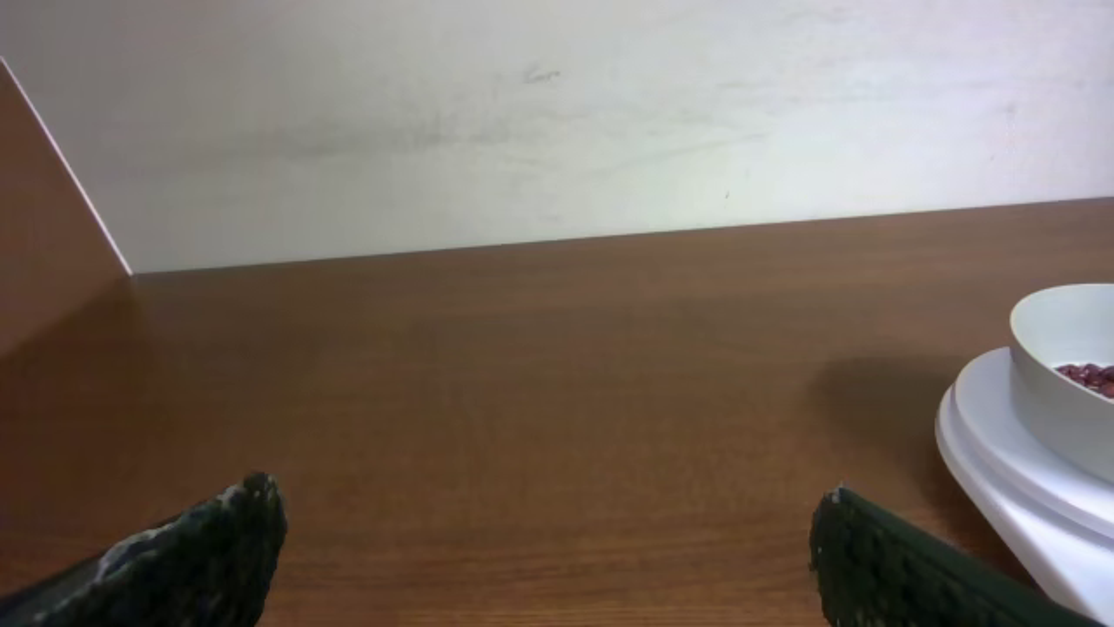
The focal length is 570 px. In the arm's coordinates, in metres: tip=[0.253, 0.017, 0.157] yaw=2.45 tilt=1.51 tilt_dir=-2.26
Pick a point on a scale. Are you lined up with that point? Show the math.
Scale: pixel (1010, 471)
Spot straight below the gripper: below the picture
Error right in the picture ≈ 0.194 m
Error up in the picture ≈ 0.122 m
Picture right, in the arm's axes = (cos(yaw), sin(yaw)) = (cos(2.45), sin(2.45)) = (-0.770, 0.638)
Picture up, in the arm's axes = (-sin(yaw), cos(yaw)) = (-0.638, -0.770)
Move = error right × picture right + error up × picture up = 0.194 × (-0.770, 0.638) + 0.122 × (-0.638, -0.770) = (-0.227, 0.030) m
Goal = tip + move = (0.253, 0.017) + (-0.227, 0.030) = (0.026, 0.047) m
Distance to move = √((-0.227)² + 0.030²) = 0.229 m
Lined up (within 0.02 m)? 0.229 ≥ 0.02, so no
